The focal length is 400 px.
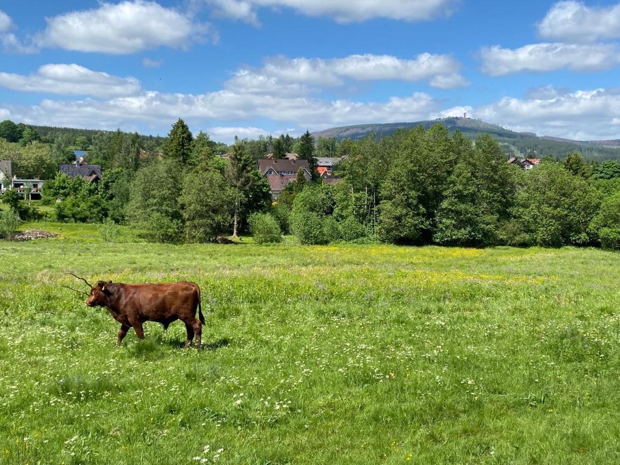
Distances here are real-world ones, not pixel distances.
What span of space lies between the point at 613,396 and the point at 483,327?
6024 millimetres

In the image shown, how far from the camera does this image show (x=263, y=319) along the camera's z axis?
1552 centimetres

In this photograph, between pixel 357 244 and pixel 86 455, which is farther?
pixel 357 244

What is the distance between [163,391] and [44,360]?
13.7 feet

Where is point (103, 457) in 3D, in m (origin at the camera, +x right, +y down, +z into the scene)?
(-3.09, 3.37, 5.98)

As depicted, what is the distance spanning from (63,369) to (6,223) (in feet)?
216

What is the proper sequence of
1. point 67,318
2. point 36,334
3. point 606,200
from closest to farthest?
point 36,334 < point 67,318 < point 606,200

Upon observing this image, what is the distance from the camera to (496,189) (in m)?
67.7

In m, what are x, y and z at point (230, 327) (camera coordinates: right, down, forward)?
(-2.86, 3.40, 14.36)

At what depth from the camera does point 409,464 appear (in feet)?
19.4

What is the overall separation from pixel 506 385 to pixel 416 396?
2.19 metres

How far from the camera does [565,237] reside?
6572 centimetres

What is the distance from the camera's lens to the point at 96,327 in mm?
14043

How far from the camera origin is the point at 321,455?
6.20 meters

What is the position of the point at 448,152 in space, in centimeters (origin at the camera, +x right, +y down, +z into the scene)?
(2269, -1309, 6564)

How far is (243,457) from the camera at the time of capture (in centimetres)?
608

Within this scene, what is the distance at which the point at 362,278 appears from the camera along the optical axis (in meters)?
24.6

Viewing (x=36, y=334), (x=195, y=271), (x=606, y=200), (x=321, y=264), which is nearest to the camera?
(x=36, y=334)

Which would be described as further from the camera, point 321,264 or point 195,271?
point 321,264

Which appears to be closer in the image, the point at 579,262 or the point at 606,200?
the point at 579,262

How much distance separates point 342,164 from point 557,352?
60588 mm

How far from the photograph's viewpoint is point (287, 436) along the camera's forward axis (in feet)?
22.3

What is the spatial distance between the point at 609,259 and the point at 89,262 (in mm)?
54036
